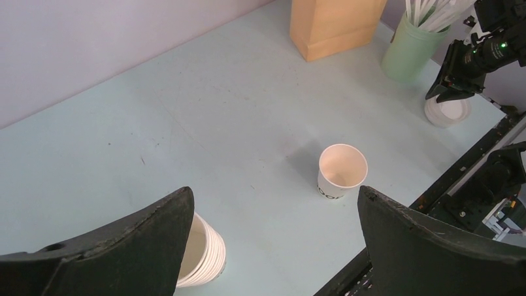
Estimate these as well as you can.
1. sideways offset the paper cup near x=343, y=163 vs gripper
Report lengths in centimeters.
The off-center distance of the paper cup near x=343, y=163 from the gripper centerline is 13.3cm right.
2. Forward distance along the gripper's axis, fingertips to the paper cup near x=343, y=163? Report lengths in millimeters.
To be level with the paper cup near x=343, y=163, the gripper must still advance 269mm.
